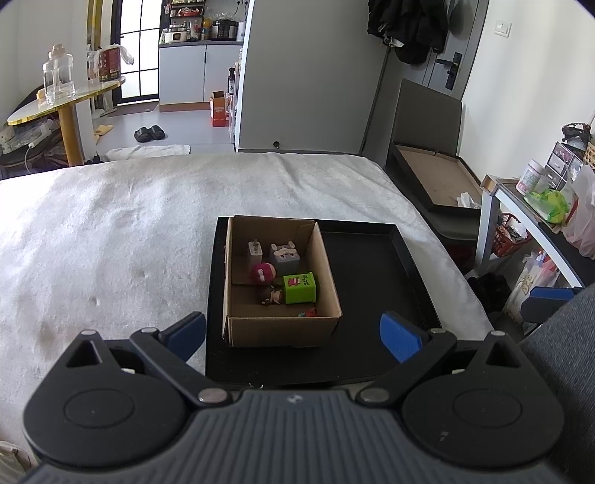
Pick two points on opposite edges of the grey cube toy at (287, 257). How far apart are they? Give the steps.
Physical span ~ 5.0 cm
Opposite edges: (269, 261), (299, 256)
Apparent span = sqrt((299 - 269)**2 + (261 - 256)**2) = 30 px
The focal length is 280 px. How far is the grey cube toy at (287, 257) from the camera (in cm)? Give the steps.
Distance from the camera = focal length * physical span / apparent span = 280 * 5.0 / 30 = 46.7 cm
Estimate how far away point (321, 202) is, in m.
0.68
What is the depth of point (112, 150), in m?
1.58
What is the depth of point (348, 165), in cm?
82.8
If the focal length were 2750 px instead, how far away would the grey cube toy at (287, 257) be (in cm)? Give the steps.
Distance from the camera = focal length * physical span / apparent span = 2750 * 5.0 / 30 = 458.3 cm
